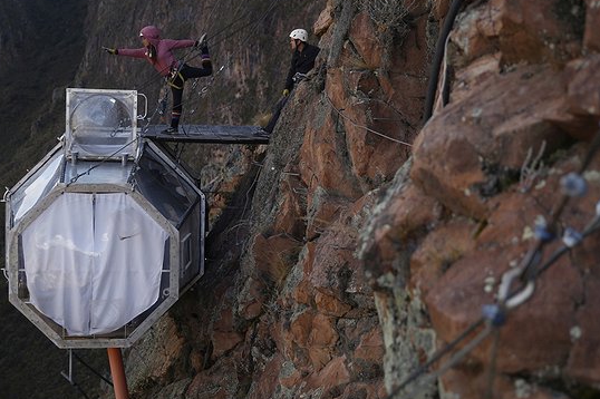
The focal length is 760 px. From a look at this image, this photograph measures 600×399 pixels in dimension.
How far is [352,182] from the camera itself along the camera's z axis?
9271 millimetres

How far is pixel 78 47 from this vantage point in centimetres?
7102

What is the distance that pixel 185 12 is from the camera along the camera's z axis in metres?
54.9

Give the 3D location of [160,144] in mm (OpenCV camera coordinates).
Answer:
(-2389, -943, 13029)

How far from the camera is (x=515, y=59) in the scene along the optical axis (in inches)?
197

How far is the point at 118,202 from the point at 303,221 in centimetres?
247

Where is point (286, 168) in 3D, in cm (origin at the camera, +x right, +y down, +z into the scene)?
(-20, -44, 1091)

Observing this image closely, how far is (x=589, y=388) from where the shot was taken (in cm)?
383

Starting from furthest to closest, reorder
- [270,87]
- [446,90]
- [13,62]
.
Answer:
[13,62] → [270,87] → [446,90]

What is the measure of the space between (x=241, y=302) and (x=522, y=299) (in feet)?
24.4

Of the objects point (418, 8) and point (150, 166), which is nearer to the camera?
point (418, 8)

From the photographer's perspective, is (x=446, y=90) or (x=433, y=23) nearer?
(x=446, y=90)

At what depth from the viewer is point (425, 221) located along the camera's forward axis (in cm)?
478

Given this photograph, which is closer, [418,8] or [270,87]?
[418,8]

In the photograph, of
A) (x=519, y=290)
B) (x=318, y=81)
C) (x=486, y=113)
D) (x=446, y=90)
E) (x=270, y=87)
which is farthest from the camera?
(x=270, y=87)

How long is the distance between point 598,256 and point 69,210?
7.53 meters

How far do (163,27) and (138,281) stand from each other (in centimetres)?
4964

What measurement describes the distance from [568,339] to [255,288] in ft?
23.7

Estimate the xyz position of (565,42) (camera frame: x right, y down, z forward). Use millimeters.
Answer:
(1584, -933, 4531)

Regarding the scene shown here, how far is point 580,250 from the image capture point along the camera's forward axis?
4022 mm

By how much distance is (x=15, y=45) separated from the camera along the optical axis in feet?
230

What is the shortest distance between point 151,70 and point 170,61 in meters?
42.7

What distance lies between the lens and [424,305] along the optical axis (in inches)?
177
